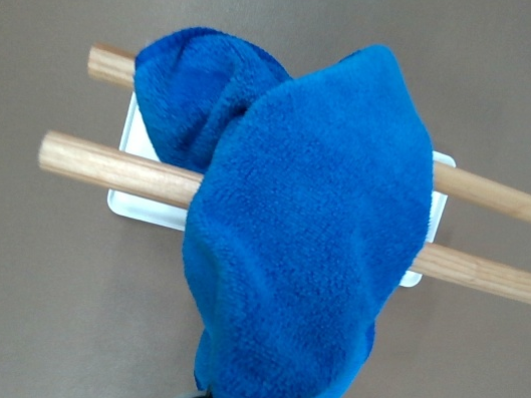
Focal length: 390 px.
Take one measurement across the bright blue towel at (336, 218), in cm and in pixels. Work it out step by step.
Physical size ~ 9.5 cm
Edges: (182, 251), (430, 199)
Size in the image = sqrt((430 - 182)**2 + (251 - 199)**2) = 253 px
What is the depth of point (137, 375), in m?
0.289
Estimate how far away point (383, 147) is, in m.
0.148
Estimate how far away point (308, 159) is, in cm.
13.4
